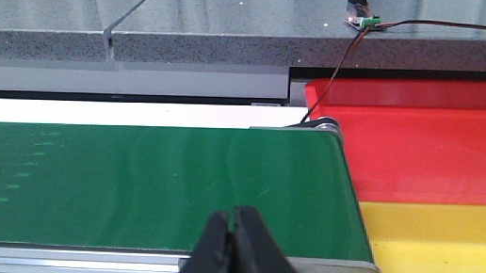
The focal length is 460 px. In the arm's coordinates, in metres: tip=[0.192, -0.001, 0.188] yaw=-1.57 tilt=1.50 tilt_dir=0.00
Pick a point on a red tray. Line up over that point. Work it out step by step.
Red tray: pixel (439, 153)
Spot straight below the gripper: below the picture
Error right in the picture ≈ 0.211 m
Error up in the picture ≈ 0.337 m
Picture right, in the arm's axes = (cos(yaw), sin(yaw)) = (cos(-1.57), sin(-1.57)) = (0.001, -1.000)
Picture up, in the arm's axes = (-sin(yaw), cos(yaw)) = (1.000, 0.001)
Move = error right × picture right + error up × picture up = 0.211 × (0.001, -1.000) + 0.337 × (1.000, 0.001) = (0.337, -0.211) m
New position = tip + move = (0.192, -0.001) + (0.337, -0.211) = (0.529, -0.212) m
Length of the move = √(0.337² + (-0.211)²) = 0.398 m
Lined up already (within 0.02 m)? 0.398 ≥ 0.02, so no
